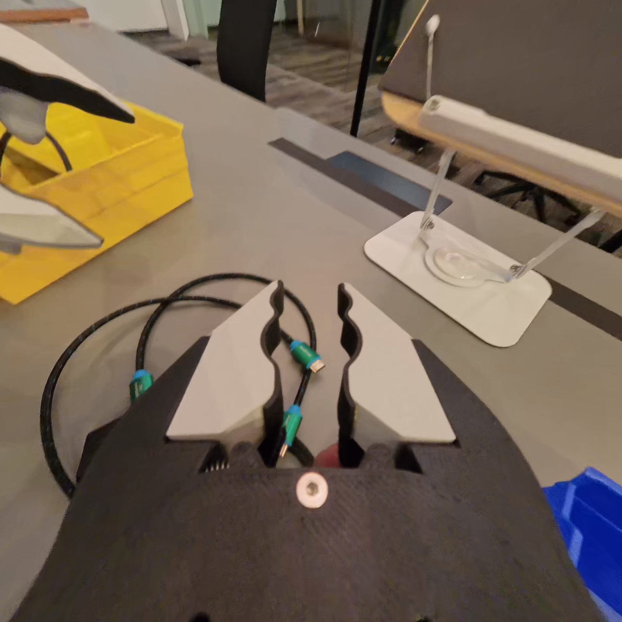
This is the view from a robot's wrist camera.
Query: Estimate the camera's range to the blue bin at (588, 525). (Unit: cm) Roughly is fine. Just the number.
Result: 16
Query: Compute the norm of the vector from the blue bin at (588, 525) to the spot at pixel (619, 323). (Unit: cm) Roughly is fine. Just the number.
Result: 31
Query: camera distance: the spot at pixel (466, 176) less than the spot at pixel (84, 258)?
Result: No.
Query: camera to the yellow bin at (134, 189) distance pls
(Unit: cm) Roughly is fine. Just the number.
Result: 33
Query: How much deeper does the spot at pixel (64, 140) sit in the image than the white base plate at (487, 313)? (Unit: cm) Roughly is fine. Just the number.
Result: 7
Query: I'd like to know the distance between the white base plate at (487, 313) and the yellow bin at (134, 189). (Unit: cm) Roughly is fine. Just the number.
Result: 47
